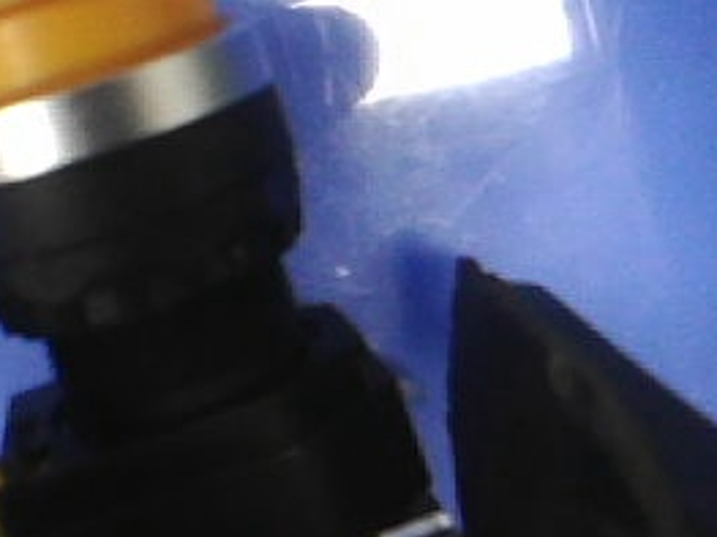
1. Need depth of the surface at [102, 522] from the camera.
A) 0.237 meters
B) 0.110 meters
B)
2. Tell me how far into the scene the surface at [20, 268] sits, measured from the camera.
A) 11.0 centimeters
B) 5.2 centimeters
A)
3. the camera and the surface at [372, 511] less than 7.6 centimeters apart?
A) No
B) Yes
A)
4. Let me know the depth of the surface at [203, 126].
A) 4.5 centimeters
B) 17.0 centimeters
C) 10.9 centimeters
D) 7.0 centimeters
C)
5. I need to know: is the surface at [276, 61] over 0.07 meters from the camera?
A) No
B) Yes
B)
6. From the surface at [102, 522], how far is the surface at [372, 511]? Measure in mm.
22 millimeters
